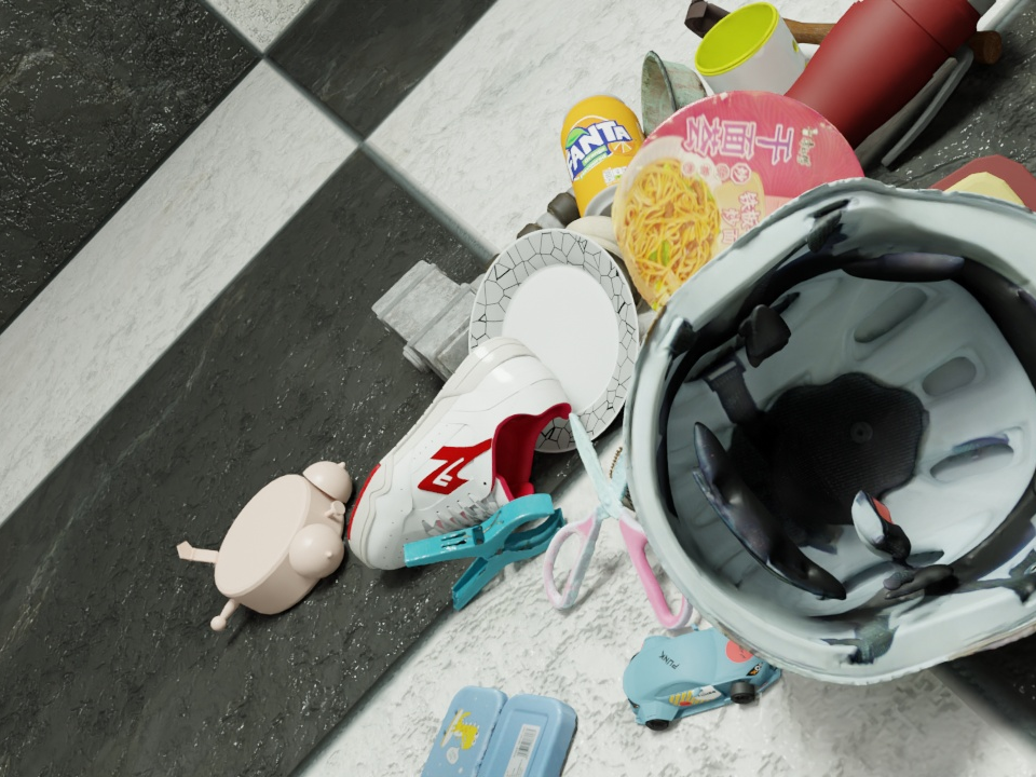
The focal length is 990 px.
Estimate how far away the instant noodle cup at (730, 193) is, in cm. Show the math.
Endpoints: (621, 256), (829, 121)
Actual span ≈ 18.4 cm
Span in the image = sqrt((829 - 621)^2 + (256 - 121)^2) = 248 px
Depth = focal length * actual span / span in the image = 990 * 18.4 / 248 = 73.5 cm
